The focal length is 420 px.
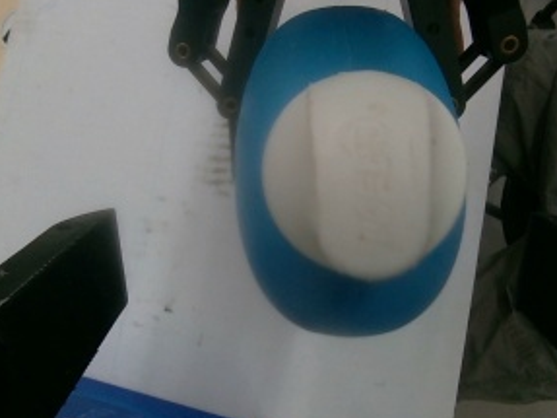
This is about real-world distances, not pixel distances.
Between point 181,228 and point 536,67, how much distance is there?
44.3 cm

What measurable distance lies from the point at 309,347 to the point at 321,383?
3.2cm

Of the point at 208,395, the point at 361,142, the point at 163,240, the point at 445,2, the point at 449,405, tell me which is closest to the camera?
the point at 361,142

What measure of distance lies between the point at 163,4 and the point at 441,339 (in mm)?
417

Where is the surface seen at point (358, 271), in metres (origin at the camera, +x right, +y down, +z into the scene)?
(0.013, 0.010, 0.069)

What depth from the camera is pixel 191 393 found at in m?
0.369

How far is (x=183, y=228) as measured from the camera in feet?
1.296

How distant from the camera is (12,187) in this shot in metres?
0.427

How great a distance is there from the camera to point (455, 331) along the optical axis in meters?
0.349

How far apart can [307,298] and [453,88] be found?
0.083 metres

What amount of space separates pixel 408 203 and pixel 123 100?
0.415m

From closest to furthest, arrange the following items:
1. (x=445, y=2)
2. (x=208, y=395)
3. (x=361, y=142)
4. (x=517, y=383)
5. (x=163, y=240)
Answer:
(x=361, y=142) < (x=445, y=2) < (x=208, y=395) < (x=163, y=240) < (x=517, y=383)

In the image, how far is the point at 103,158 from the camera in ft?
1.371

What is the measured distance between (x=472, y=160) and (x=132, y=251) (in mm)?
320

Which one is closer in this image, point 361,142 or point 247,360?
point 361,142

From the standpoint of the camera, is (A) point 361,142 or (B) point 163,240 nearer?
(A) point 361,142

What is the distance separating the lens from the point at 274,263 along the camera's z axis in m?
0.086

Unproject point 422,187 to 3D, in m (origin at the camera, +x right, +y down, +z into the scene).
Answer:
(0.022, -0.003, 0.066)

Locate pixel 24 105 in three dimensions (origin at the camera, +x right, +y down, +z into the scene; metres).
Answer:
(-0.268, -0.108, 0.440)

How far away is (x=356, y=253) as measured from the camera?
0.223ft

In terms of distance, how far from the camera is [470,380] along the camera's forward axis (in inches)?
18.96

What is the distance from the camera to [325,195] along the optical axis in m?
0.067

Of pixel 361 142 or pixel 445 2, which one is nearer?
pixel 361 142
